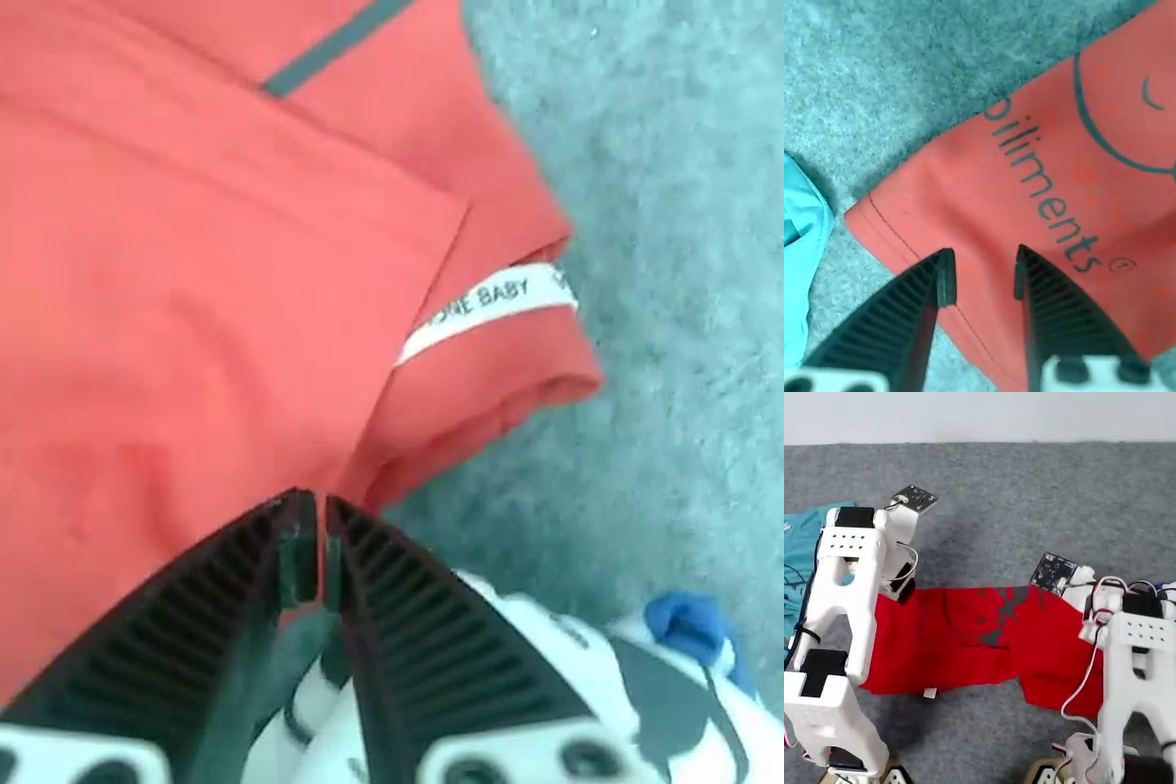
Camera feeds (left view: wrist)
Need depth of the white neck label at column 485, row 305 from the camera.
17.1 cm.
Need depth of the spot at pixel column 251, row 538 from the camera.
11.2 cm.
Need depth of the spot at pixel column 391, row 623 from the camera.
9.5 cm.
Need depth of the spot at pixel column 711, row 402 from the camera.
21.8 cm.
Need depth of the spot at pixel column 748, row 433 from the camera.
22.7 cm.
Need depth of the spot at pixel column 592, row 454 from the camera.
20.8 cm.
